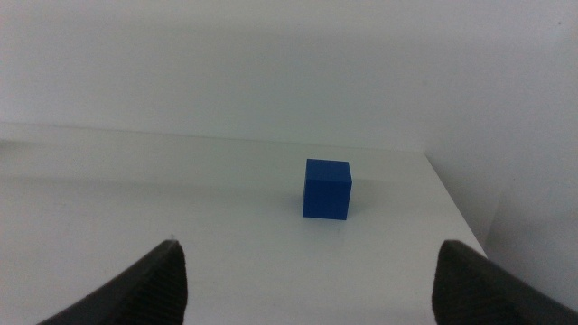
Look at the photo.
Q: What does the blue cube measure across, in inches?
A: ~1.9 inches
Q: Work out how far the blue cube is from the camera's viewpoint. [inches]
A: ~17.4 inches
